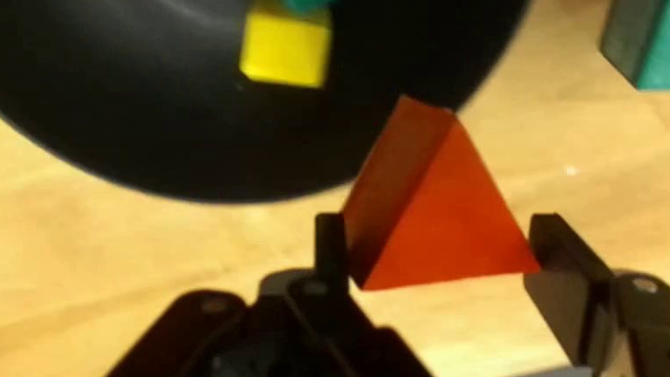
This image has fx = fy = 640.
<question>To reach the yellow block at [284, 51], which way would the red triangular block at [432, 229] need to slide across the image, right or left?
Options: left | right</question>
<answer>left</answer>
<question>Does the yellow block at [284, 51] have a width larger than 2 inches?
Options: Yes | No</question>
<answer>No</answer>
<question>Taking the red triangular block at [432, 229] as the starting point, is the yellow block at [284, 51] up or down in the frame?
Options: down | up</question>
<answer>up</answer>
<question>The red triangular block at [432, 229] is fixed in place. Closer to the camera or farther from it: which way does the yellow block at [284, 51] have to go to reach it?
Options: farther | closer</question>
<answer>closer</answer>
